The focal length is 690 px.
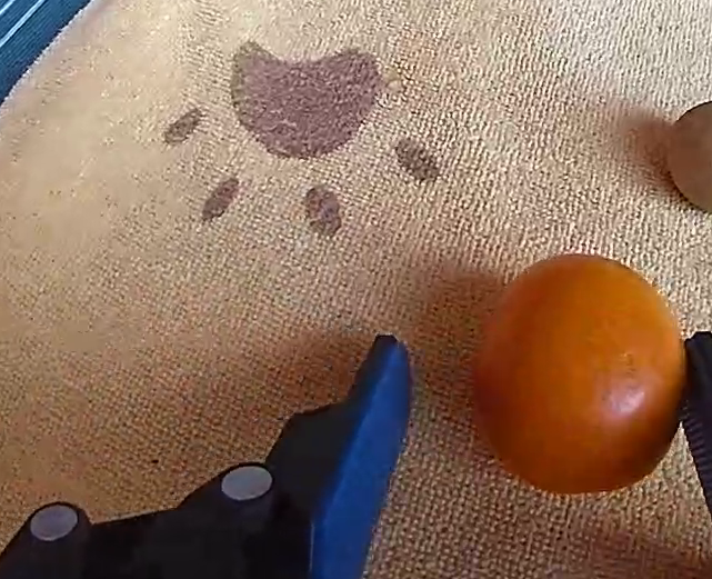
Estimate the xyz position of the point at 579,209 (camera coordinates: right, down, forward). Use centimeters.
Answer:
(5.0, -1.8, 14.6)

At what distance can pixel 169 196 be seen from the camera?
0.16 m

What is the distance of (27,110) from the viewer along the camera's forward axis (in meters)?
0.16

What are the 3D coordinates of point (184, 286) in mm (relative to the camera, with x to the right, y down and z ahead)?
(-37, 0, 145)

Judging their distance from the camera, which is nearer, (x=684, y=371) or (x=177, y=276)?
(x=684, y=371)

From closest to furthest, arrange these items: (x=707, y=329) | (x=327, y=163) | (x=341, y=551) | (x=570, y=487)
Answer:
(x=341, y=551) → (x=570, y=487) → (x=707, y=329) → (x=327, y=163)

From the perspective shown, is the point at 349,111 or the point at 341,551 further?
the point at 349,111

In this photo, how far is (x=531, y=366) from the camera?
102 mm

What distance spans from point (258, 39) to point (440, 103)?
55 mm

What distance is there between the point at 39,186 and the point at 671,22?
173 mm

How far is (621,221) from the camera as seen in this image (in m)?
0.14

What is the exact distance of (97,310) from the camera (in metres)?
0.14

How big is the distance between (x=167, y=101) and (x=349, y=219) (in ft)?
0.20

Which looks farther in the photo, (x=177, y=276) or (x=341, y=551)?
(x=177, y=276)

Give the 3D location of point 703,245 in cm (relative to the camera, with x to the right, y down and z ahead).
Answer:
(7.7, -0.9, 13.9)

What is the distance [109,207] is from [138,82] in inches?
1.44

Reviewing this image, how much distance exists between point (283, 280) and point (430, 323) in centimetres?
3.2

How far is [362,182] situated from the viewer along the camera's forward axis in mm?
155

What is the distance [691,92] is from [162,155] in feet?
0.45

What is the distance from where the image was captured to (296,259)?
14.6 cm

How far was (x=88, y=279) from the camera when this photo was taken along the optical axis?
14.5cm

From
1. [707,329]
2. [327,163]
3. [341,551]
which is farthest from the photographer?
[327,163]

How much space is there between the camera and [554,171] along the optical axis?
5.96 inches
